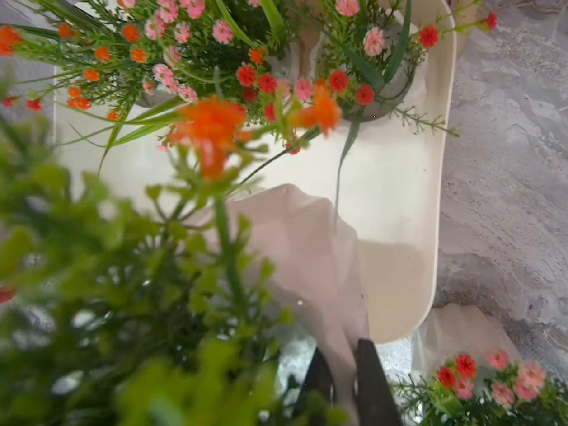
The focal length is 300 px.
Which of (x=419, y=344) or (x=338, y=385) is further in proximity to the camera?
(x=419, y=344)

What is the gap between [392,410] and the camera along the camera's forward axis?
6.9cm

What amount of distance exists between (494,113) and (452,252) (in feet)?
0.406

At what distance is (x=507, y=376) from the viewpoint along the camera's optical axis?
0.463 ft

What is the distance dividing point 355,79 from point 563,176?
21.1 cm

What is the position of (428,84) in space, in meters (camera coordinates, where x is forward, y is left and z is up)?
(0.192, -0.101, 0.084)

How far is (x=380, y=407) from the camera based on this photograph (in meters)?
0.070

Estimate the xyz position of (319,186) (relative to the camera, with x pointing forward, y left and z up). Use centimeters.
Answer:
(30.5, -3.8, 2.6)

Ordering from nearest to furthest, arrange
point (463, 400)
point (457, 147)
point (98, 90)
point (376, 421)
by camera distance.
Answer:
point (376, 421), point (463, 400), point (98, 90), point (457, 147)

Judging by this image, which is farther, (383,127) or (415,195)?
(415,195)

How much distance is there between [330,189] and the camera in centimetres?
30.1

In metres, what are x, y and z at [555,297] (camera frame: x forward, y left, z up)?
(0.231, -0.236, -0.070)

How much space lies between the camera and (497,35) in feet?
0.742

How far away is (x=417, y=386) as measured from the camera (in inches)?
7.25

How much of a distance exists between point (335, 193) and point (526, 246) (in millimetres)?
178

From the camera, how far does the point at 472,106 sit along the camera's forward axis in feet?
0.791

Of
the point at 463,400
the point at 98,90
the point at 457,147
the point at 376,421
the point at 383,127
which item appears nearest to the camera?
the point at 376,421

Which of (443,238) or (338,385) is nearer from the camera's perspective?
(338,385)

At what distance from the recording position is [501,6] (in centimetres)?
22.2

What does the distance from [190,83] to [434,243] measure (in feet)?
0.596

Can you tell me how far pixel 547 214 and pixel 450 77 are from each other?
152 mm

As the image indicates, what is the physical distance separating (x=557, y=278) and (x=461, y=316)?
89 millimetres

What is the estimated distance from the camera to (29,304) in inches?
3.15
